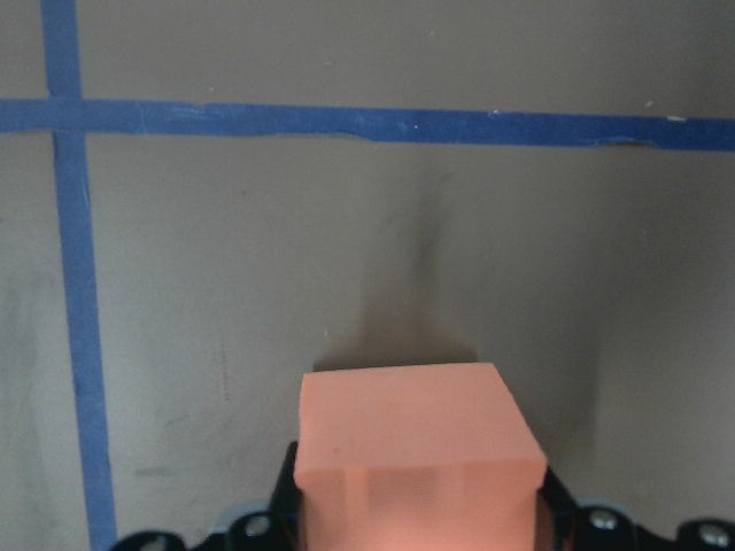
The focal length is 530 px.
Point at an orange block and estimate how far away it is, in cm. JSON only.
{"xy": [419, 458], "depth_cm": 12.8}
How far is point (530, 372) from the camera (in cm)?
18.1
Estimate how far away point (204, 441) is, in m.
0.183
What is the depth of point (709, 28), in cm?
15.8
